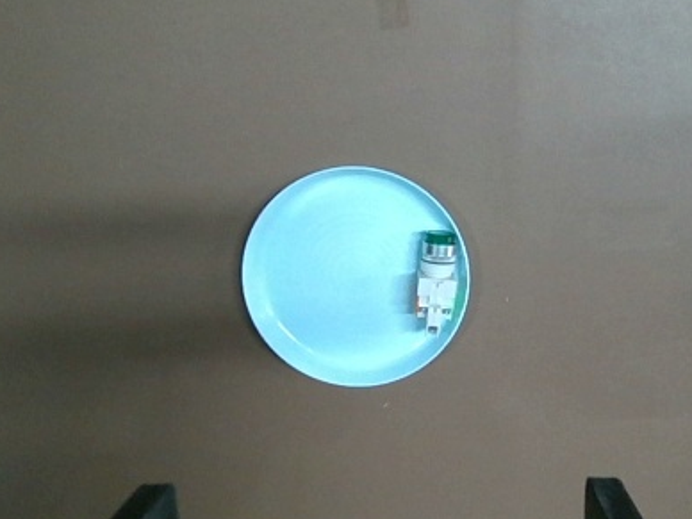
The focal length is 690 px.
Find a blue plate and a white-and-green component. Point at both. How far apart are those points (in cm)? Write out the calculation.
Blue plate: pixel (327, 275), depth ≈ 57.6 cm
White-and-green component: pixel (436, 282), depth ≈ 54.5 cm
Offset in the image plane ≈ 9.0 cm
Depth offset = 57.6 − 54.5 = 3.1 cm
Total distance = √(offset in the image plane² + depth offset²) = √(9.0² + 3.1²) = 9.5 cm
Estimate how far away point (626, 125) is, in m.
0.553
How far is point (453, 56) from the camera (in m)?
0.542
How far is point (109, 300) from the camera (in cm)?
58.2
